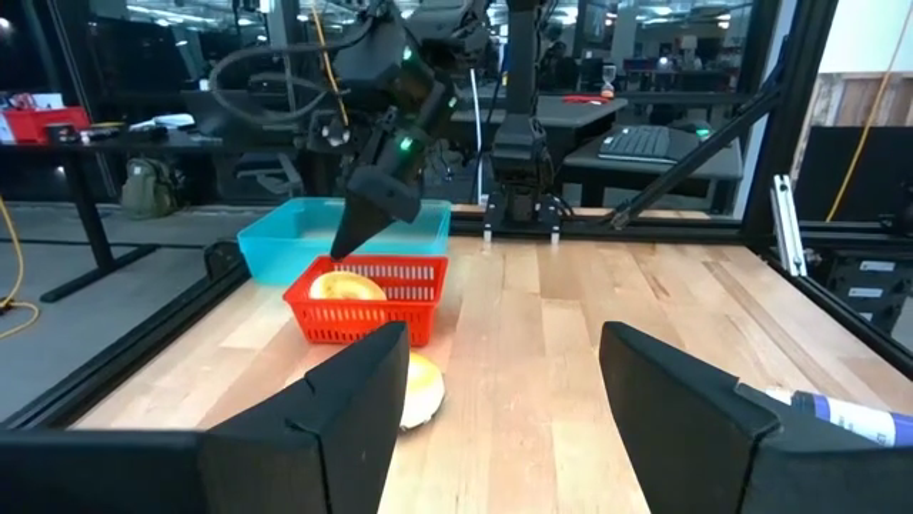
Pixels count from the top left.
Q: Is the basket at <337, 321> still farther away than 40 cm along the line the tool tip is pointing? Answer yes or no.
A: No.
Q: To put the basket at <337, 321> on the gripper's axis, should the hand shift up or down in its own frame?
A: Down.
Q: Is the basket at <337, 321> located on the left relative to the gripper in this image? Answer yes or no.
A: Yes.
